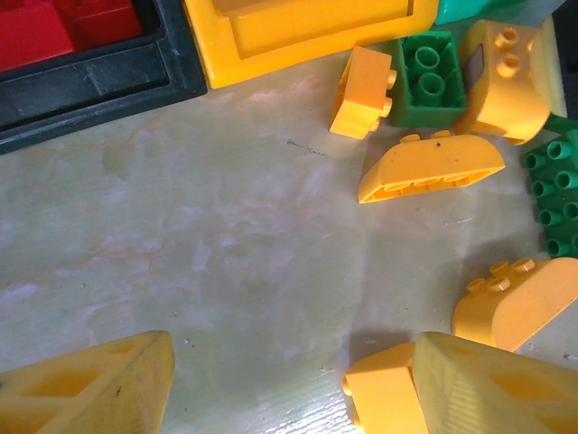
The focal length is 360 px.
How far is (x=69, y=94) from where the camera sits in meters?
0.145

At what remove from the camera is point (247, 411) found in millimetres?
160

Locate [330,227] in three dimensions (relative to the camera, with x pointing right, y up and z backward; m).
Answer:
(0.021, -0.005, -0.183)

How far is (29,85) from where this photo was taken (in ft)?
0.453

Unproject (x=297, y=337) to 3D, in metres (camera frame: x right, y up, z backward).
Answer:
(0.004, -0.058, -0.170)

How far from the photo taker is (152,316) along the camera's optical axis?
164 mm

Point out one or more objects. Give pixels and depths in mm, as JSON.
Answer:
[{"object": "orange lego", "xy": [384, 398], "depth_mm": 146}]

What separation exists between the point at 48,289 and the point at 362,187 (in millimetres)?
157

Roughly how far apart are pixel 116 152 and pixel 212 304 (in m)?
0.091

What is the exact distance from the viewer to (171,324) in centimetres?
16.5

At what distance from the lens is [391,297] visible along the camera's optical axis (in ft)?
0.586

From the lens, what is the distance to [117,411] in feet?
0.219

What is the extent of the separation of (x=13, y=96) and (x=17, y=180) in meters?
0.050

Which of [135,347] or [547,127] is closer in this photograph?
[135,347]

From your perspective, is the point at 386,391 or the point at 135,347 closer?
the point at 135,347

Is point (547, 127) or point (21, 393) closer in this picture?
point (21, 393)

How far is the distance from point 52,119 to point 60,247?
0.059 metres

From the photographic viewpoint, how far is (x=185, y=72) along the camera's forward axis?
152mm
